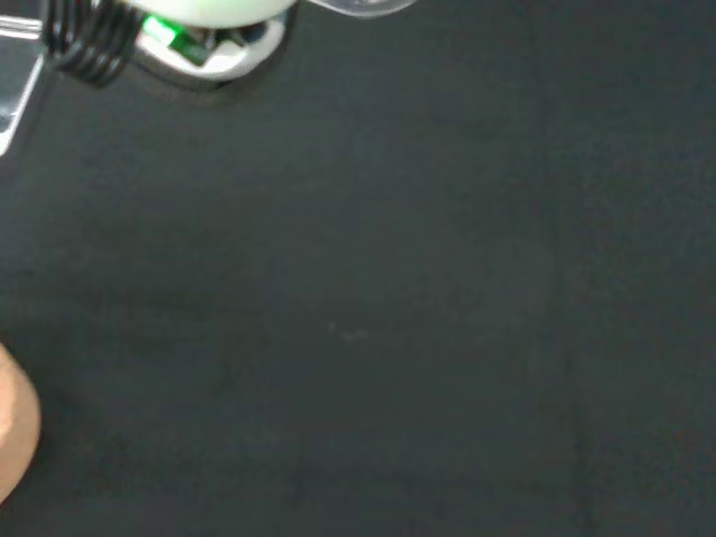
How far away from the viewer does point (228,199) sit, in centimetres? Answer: approx. 34.8 cm
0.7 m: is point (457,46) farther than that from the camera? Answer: no
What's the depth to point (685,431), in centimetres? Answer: approx. 30.7 cm
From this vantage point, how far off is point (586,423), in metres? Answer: approx. 0.304 m
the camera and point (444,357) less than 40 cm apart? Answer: yes
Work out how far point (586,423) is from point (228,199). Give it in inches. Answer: approx. 7.9 in
